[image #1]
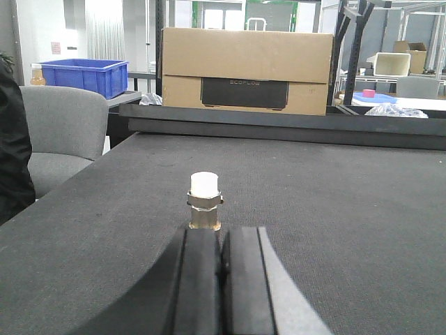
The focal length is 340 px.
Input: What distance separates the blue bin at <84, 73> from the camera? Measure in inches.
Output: I'd say 51.4 inches.
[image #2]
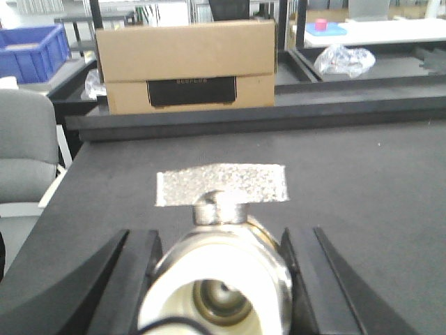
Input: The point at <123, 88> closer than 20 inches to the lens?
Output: nope
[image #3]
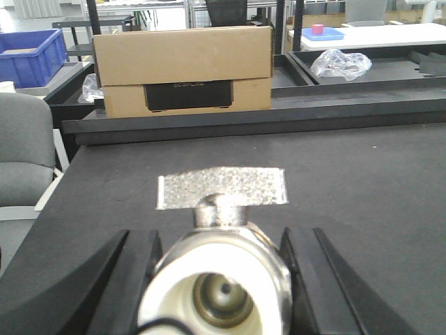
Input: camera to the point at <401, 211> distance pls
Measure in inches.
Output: Looks like 27.4 inches.
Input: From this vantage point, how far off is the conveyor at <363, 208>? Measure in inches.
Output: I'd say 27.8 inches.
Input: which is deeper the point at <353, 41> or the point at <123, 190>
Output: The point at <353, 41> sits farther back.
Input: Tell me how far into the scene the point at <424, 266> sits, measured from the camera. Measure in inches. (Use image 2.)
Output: The point at <424, 266> sits about 22.3 inches away.
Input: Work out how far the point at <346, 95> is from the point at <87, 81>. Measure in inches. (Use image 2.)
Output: approx 39.1 inches
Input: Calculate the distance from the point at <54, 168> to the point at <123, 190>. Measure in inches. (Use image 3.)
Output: My estimate is 14.8 inches.
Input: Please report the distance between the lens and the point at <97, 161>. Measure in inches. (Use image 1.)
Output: Close to 28.6 inches.
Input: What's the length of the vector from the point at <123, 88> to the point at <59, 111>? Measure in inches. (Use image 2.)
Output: Around 16.6 inches.
